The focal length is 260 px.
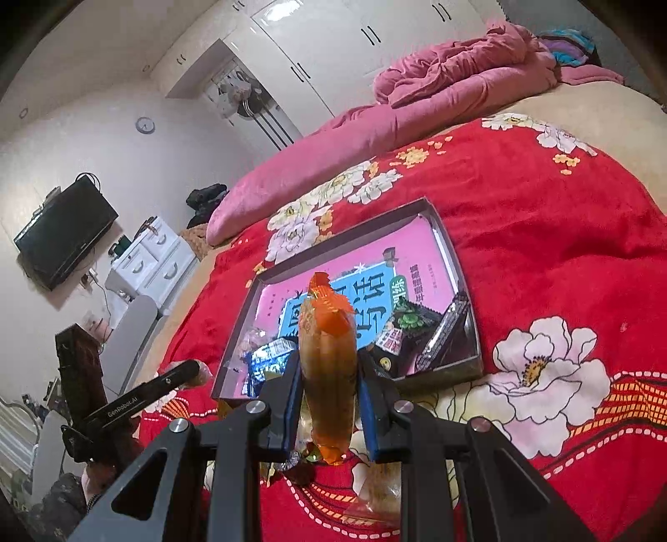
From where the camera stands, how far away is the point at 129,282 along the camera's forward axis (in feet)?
3.825

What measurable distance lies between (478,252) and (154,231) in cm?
180.7

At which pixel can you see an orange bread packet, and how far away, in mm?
(329, 362), 94 mm

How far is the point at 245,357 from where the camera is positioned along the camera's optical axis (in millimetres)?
296

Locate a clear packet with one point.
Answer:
[377,500]

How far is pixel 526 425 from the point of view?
4.30 inches

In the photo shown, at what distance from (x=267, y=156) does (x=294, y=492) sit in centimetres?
373.4

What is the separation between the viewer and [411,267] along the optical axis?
272mm

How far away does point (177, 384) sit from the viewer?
209 millimetres

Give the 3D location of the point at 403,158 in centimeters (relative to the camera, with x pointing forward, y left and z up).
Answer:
(44.6, -14.5, 26.7)

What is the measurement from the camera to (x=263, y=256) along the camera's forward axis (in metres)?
0.523

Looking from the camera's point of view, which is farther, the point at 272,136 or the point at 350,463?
the point at 272,136

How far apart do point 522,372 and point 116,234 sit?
2208mm

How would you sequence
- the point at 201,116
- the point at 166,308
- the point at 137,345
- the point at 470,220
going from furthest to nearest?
the point at 201,116
the point at 166,308
the point at 137,345
the point at 470,220

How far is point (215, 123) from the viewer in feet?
8.414

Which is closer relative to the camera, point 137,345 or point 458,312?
point 458,312

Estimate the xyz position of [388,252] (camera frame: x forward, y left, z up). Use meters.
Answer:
(0.312, -0.072, 0.050)

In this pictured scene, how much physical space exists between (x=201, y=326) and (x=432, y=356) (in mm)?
475

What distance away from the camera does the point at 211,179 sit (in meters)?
2.370
